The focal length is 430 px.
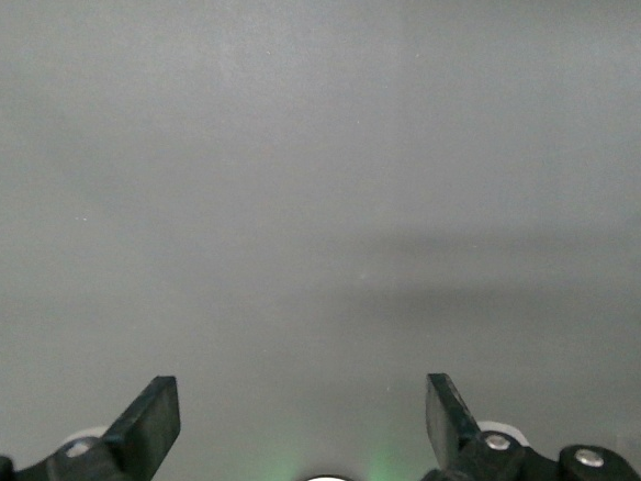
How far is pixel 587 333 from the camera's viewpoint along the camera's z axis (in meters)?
0.599

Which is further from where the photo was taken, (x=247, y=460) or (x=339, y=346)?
(x=247, y=460)

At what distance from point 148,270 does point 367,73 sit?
0.401 m

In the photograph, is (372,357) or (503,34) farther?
(372,357)

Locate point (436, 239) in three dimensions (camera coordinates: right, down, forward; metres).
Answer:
(0.157, -0.001, 0.575)

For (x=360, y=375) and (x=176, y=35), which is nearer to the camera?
(x=176, y=35)

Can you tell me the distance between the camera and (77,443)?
10.8cm

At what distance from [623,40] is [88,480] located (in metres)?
0.649

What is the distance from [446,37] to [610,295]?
16.48 inches

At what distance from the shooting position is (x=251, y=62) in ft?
1.730

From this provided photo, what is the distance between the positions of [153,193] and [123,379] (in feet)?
0.980

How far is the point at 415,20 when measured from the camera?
50.5cm

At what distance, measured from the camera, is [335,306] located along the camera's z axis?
608 mm

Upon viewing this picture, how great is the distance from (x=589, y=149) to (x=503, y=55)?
16.6cm

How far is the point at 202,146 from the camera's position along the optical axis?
55.8cm

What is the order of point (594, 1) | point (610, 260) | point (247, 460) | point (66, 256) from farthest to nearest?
point (247, 460), point (66, 256), point (610, 260), point (594, 1)

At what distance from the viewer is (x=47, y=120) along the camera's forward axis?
560 mm

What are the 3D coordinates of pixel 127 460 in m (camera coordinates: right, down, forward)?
(-0.053, 0.061, 0.118)

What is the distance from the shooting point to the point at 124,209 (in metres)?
0.587

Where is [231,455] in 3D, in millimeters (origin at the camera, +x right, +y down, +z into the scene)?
(-145, 347, 686)

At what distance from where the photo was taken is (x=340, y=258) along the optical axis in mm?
589

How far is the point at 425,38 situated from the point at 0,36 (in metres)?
0.525

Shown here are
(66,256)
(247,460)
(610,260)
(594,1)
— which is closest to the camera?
(594,1)
